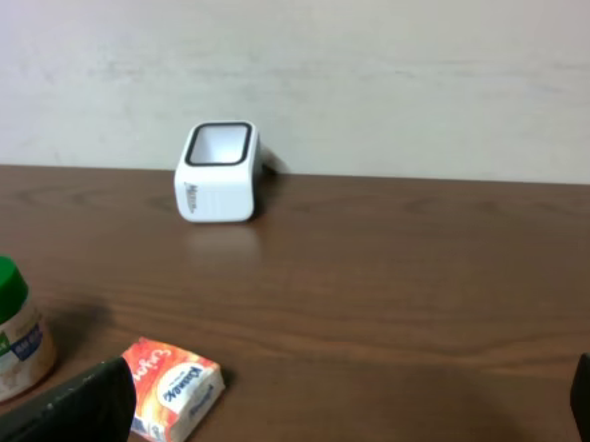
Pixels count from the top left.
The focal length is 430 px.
Q1. what's the side-to-side gap from the fingers to the small orange tissue pack
[m] Roughly is fine.
A1. Compared with the fingertips, the small orange tissue pack sits off to the side by 0.11 m left.

Q2. Along the tool's pointing axis, how far past the tip is the white barcode scanner, in m? Roughly is fine.
A2. Measured along the approach axis, the fingertips are short of the white barcode scanner by 0.39 m.

Q3. With respect to the gripper, is the white barcode scanner located on the left or on the right?
A3. Relative to the end effector, the white barcode scanner falls on the left.

